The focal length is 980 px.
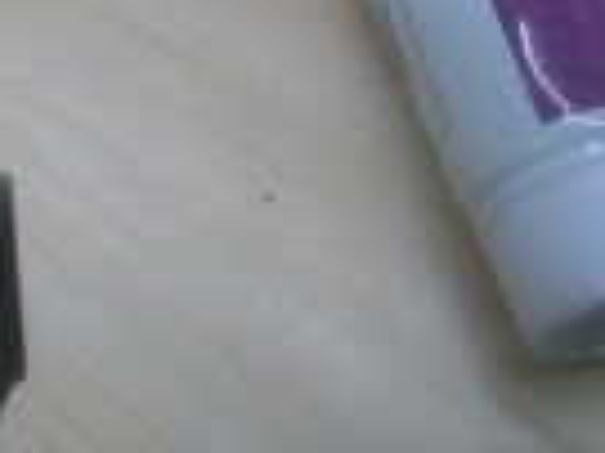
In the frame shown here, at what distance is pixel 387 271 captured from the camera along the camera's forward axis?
14.3cm

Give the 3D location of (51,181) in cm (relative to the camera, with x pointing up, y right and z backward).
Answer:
(0.7, -4.0, -15.2)

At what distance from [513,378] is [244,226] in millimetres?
44

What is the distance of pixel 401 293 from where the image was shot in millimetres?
142

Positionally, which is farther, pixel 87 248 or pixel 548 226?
pixel 87 248

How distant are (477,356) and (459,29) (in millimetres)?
45

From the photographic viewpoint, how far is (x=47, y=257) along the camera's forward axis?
0.478ft

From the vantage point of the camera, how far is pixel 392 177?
0.15 meters

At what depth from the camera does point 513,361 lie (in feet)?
0.45

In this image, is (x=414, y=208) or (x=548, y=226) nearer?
(x=548, y=226)

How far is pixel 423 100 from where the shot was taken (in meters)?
0.14

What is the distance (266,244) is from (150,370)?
0.082ft

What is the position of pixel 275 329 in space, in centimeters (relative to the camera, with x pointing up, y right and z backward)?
(-1.4, -0.4, -14.0)

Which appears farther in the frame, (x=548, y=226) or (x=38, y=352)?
(x=38, y=352)

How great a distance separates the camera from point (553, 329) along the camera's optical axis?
12.0 cm

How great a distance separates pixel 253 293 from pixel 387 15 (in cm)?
4.5

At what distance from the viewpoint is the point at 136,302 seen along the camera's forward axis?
5.60 inches

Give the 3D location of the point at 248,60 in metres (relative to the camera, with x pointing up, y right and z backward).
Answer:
(0.028, -0.009, -0.161)

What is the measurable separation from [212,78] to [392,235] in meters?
0.04

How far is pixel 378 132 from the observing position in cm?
15.4

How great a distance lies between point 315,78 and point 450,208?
0.03 meters
